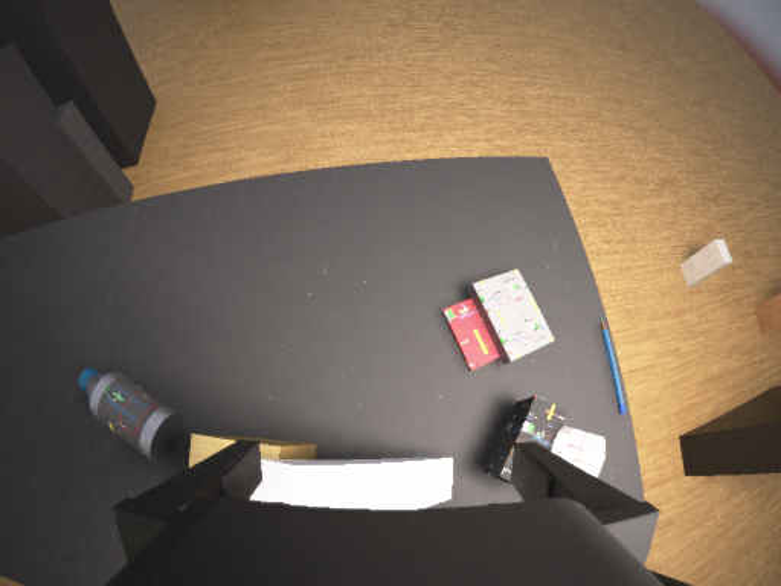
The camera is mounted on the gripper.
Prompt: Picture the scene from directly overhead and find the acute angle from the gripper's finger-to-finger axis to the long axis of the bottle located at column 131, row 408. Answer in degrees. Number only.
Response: 22

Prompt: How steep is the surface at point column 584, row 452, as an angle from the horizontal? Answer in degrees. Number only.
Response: 38

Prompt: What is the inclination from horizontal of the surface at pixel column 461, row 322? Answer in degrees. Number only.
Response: 1

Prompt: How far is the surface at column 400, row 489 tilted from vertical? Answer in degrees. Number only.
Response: 33

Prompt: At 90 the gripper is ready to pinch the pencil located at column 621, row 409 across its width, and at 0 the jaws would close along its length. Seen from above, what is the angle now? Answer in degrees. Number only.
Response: 83

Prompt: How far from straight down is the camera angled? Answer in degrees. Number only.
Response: 22

